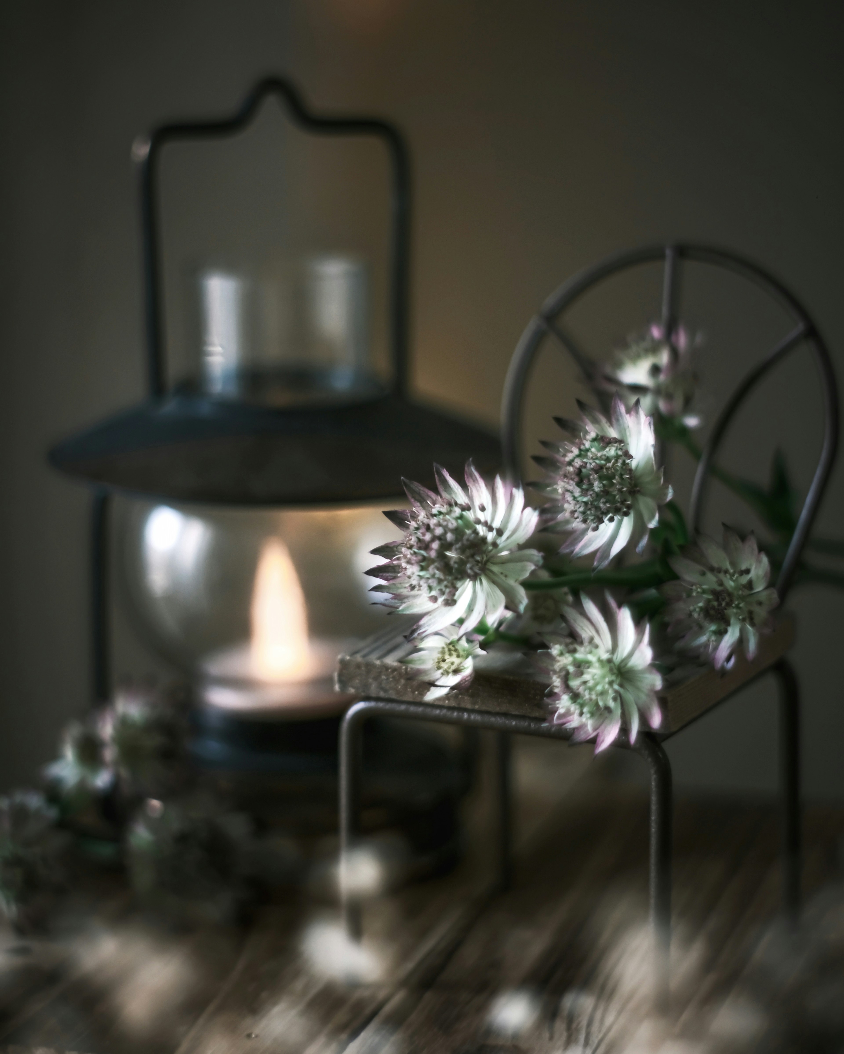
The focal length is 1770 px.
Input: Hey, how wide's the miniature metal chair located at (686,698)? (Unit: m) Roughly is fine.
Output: ~0.08 metres
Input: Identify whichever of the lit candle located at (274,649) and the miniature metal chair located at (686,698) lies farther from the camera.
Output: the lit candle
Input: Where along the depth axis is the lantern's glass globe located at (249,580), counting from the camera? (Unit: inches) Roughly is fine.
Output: ~16 inches
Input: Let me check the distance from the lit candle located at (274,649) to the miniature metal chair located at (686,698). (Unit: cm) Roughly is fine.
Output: ~12 centimetres
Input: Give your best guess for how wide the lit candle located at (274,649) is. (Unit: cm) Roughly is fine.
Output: ~4 centimetres
